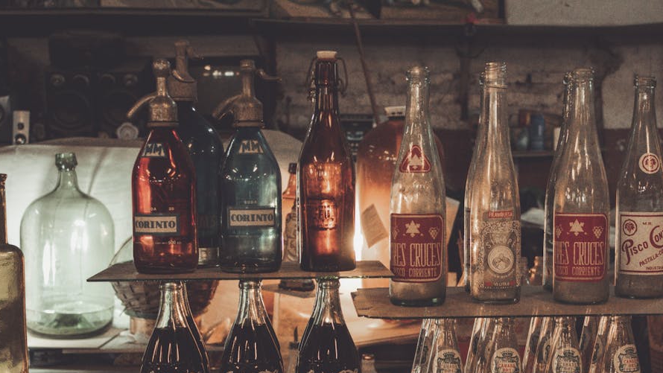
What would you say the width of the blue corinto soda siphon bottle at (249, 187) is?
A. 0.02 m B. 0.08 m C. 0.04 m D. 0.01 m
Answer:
B
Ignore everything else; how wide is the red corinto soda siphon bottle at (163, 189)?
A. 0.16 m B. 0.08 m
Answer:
B
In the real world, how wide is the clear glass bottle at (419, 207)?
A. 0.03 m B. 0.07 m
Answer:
B
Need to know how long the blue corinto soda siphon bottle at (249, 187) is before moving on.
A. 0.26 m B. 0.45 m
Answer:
A
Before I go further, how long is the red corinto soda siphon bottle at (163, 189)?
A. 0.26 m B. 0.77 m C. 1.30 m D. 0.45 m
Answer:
A
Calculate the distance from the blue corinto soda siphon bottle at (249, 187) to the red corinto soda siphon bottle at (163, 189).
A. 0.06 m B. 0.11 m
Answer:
B
